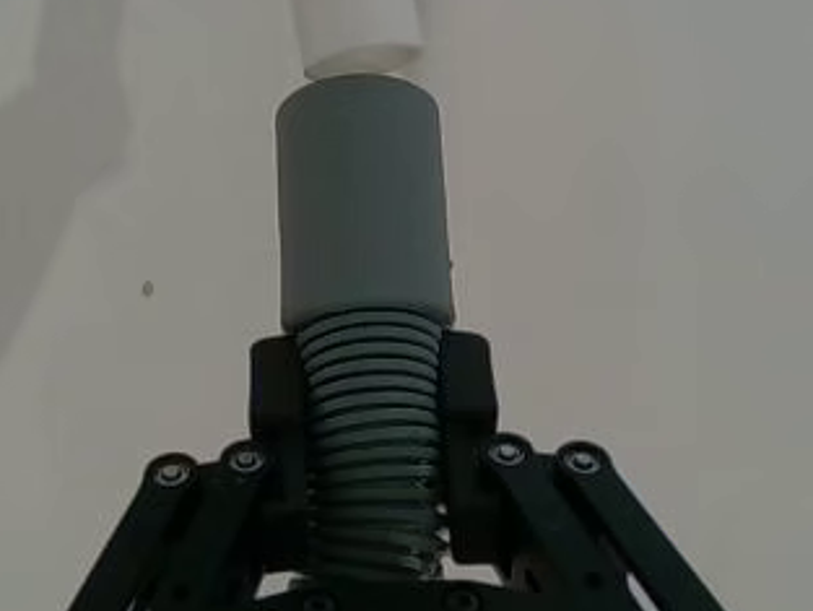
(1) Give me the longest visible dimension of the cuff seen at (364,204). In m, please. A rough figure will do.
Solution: 0.04
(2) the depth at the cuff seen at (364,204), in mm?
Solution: 170
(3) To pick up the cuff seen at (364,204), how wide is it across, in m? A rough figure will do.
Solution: 0.03
